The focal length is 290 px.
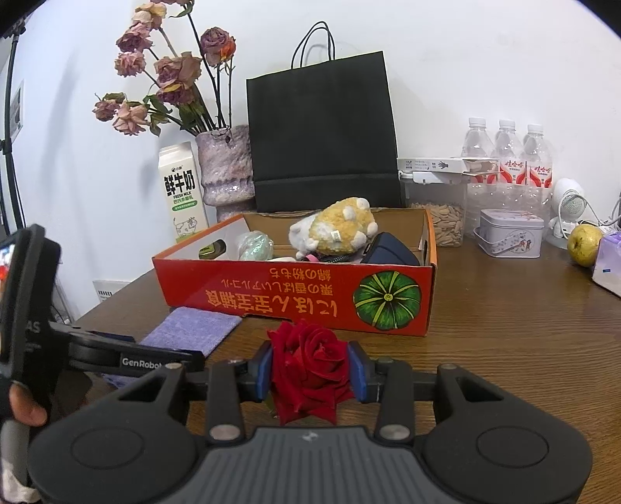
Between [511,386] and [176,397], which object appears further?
[511,386]

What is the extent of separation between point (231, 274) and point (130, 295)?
0.865ft

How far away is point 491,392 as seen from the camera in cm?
6.7

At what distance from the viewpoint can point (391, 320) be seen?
25.0 cm

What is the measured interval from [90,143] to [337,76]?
92.1 centimetres

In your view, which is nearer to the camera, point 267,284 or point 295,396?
point 295,396

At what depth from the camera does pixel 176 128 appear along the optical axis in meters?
0.617

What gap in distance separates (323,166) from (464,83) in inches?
13.01

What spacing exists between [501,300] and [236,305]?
30.3 centimetres

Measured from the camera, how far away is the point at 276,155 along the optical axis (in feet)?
1.533

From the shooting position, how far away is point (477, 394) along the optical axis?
71mm

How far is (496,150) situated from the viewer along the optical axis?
0.412 meters

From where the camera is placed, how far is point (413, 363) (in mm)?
222

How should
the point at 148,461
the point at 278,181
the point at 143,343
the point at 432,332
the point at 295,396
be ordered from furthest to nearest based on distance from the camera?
the point at 278,181, the point at 143,343, the point at 432,332, the point at 295,396, the point at 148,461

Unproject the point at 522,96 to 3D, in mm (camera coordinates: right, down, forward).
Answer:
(409, -353, 357)

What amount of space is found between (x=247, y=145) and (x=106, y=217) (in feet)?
2.327

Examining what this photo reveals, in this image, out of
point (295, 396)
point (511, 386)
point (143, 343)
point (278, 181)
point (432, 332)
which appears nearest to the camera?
point (295, 396)

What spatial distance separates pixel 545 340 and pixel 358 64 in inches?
17.42

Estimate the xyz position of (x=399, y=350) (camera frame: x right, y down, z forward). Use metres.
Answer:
(0.077, 0.062, 0.238)

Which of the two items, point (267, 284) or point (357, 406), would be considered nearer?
point (357, 406)

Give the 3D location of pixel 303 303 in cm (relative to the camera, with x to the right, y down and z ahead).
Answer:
(-0.8, 2.3, 27.5)

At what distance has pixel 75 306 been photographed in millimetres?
1231

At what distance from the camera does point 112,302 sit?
0.403 m
